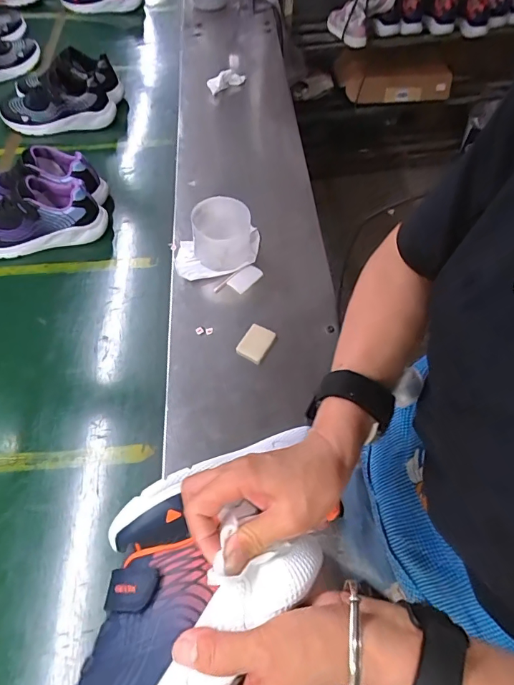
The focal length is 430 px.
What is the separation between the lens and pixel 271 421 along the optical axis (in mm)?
567

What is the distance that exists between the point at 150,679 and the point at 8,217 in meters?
0.732

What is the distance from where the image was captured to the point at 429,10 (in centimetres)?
139.5

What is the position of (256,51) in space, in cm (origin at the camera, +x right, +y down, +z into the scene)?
(-0.1, -88.1, 129.1)

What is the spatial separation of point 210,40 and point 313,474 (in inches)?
51.33

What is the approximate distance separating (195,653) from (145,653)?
0.117 ft

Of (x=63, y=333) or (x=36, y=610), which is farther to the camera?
(x=63, y=333)

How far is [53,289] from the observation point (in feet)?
2.396

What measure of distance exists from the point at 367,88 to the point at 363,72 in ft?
0.185

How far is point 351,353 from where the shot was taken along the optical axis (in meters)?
0.334

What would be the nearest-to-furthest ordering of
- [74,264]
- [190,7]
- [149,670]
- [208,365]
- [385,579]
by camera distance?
[149,670] → [385,579] → [208,365] → [74,264] → [190,7]

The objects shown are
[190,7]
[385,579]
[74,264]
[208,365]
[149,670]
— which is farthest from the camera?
[190,7]

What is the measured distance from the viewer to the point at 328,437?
30.0 centimetres

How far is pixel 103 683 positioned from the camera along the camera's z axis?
0.253 meters

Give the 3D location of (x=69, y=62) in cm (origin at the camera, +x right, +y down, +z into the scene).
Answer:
(-42.7, -63.7, 96.9)

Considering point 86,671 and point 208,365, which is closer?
point 86,671

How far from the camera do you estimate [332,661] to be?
0.235 meters

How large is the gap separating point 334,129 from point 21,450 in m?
1.639

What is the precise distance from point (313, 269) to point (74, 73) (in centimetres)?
76.4

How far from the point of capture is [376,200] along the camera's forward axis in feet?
6.103

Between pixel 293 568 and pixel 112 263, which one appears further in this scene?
pixel 112 263

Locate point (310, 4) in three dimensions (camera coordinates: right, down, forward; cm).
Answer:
(16.7, -106.0, 133.7)

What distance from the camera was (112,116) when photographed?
98.3 centimetres
